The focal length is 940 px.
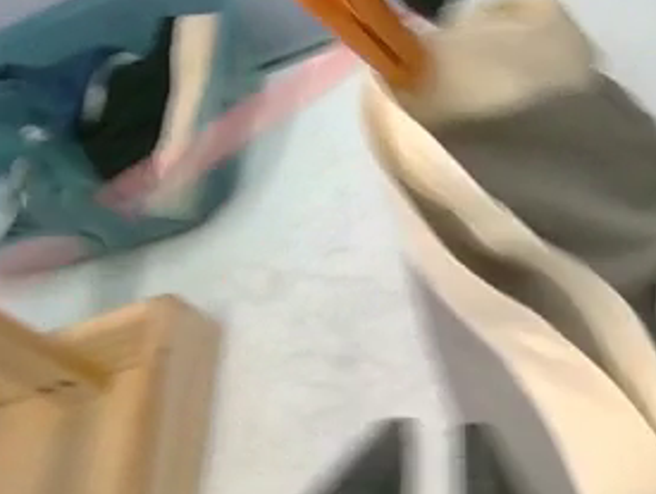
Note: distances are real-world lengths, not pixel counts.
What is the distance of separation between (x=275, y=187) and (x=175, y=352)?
165mm

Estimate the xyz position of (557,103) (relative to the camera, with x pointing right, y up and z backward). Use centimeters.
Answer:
(6.7, 4.2, -27.0)

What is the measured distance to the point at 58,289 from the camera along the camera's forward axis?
0.81m

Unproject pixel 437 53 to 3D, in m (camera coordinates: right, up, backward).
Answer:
(0.031, 0.053, -0.265)

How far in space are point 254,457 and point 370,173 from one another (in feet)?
0.71

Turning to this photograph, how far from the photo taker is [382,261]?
2.023 ft

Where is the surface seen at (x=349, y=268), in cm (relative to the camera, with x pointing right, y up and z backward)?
(1.6, -1.5, -63.1)

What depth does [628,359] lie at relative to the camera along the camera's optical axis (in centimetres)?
19.1

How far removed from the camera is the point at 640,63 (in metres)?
0.59

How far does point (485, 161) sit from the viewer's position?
26.8 centimetres

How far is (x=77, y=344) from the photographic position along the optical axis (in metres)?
0.67

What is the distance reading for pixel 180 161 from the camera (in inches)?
28.62

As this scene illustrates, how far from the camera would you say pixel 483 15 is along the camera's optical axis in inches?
10.63

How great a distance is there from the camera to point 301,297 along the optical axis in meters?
0.64

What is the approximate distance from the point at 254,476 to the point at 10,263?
356mm

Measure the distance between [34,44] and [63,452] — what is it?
0.40 meters

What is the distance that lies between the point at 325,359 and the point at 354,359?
0.073ft
